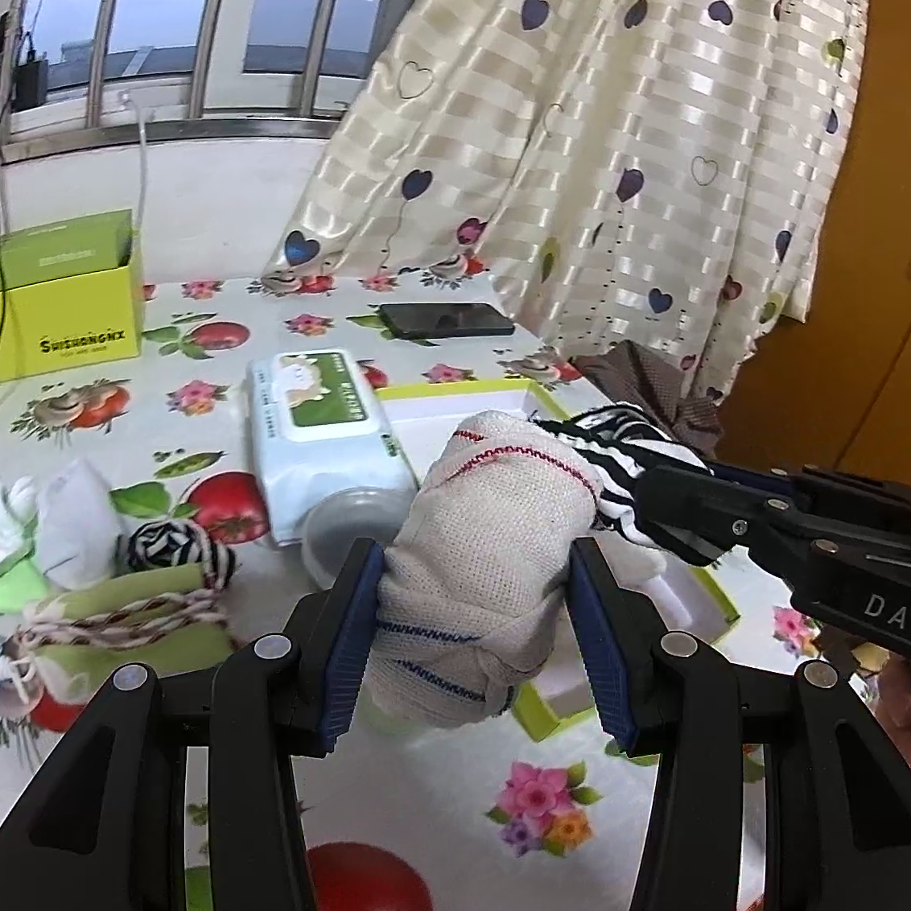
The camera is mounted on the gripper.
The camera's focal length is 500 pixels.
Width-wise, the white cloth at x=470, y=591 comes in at 41 millimetres.
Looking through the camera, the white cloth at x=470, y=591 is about 100 millimetres away.
